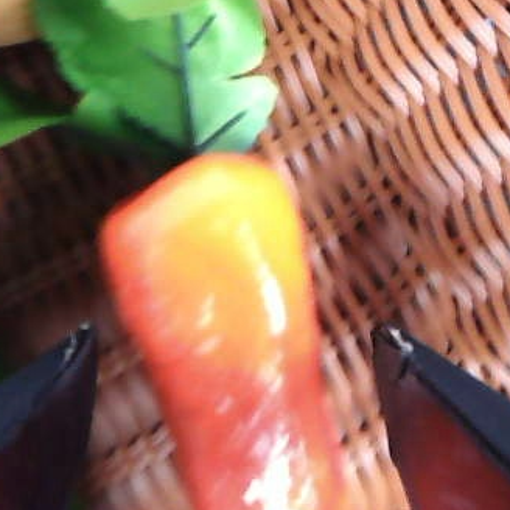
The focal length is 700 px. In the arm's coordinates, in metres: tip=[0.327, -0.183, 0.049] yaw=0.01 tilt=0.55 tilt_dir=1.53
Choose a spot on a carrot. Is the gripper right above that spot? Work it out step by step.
Carrot: at (229, 359)
Going straight down, the gripper lands at: (238, 348)
Offset right in the picture ≈ -0.002 m
Offset up in the picture ≈ -0.002 m
Picture right, in the arm's axes = (cos(yaw), sin(yaw)) = (cos(0.01), sin(0.01)) = (1.000, 0.010)
Picture up, in the arm's axes = (-sin(yaw), cos(yaw)) = (-0.010, 1.000)
Move = offset right × picture right + offset up × picture up = -0.002 × (1.000, 0.010) + (-0.002) × (-0.010, 1.000) = (-0.002, -0.002) m
Target = tip + move = (0.327, -0.183) + (-0.002, -0.002) = (0.325, -0.185) m
Distance to move = √((-0.002)² + (-0.002)²) = 0.003 m
Lined up (within 0.02 m)? 0.003 < 0.02, so yes
